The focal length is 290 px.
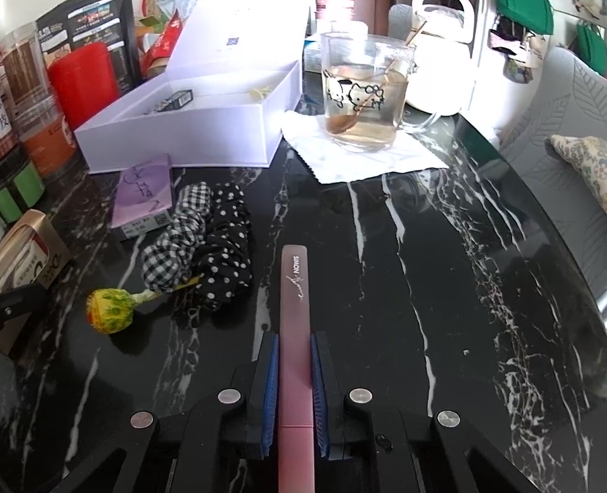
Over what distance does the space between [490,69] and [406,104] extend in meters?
1.816

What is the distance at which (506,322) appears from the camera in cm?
14.0

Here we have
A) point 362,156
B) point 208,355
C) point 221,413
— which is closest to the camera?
point 221,413

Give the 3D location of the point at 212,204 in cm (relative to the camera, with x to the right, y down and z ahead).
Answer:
(-6.0, -2.8, 18.3)

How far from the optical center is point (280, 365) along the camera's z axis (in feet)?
0.353

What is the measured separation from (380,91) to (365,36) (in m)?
0.088

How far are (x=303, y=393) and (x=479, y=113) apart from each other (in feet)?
7.436

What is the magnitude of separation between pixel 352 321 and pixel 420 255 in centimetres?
6.8

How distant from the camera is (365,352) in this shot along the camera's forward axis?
0.133 meters

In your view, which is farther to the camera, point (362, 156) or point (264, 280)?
point (362, 156)

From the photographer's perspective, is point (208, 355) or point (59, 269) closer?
point (208, 355)

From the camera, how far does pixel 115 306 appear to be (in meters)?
0.125

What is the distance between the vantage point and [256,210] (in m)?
0.206

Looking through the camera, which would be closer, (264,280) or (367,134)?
(264,280)

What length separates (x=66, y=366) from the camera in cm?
11.8

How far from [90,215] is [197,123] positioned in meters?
0.131

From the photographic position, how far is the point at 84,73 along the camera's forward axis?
253 millimetres

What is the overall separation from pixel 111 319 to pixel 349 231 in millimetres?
154

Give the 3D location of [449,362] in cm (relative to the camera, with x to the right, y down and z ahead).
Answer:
(7.6, 5.9, 12.6)

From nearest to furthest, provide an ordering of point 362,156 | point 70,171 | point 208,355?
1. point 208,355
2. point 362,156
3. point 70,171

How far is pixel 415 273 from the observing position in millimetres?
166

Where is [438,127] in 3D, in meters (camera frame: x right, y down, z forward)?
(0.176, -0.157, 0.325)

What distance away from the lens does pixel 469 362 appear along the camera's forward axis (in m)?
0.125
